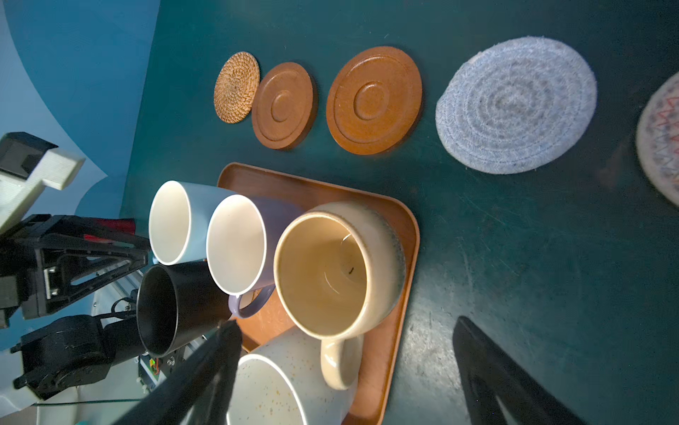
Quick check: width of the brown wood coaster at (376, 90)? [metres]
roughly 0.107 m

